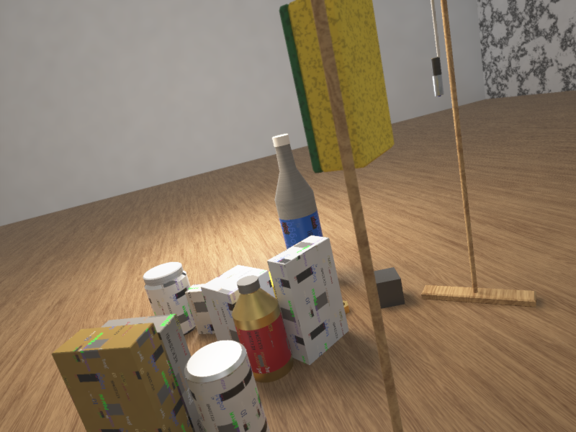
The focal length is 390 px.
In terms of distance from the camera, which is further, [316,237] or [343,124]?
[316,237]

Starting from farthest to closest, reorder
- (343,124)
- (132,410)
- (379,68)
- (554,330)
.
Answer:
(554,330)
(132,410)
(379,68)
(343,124)

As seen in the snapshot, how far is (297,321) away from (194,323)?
0.869 feet

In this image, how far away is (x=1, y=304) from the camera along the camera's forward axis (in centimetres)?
112.4

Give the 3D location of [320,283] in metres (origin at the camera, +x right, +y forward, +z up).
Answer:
(0.047, 0.563, -0.096)

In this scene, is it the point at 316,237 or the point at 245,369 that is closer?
the point at 245,369

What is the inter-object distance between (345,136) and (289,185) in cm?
49.2

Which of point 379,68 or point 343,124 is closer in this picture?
point 343,124

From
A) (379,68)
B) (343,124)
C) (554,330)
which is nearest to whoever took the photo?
(343,124)

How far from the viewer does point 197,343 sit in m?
0.679

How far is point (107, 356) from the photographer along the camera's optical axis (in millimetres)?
352

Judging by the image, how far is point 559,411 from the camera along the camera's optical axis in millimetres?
398

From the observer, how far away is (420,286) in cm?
69.3

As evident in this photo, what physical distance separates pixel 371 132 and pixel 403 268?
0.555m

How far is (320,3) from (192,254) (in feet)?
3.343

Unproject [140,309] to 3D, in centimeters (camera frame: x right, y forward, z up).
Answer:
(-32.5, 87.1, -20.6)

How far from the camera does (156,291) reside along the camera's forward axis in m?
0.684

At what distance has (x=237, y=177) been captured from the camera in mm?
2417

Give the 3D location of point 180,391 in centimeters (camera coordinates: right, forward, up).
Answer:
(-11.9, 43.4, -19.3)

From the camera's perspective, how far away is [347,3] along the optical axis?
24.2 centimetres

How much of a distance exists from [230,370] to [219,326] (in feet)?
0.791

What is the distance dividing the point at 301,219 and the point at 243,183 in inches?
57.74

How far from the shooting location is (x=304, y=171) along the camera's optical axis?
2.088m
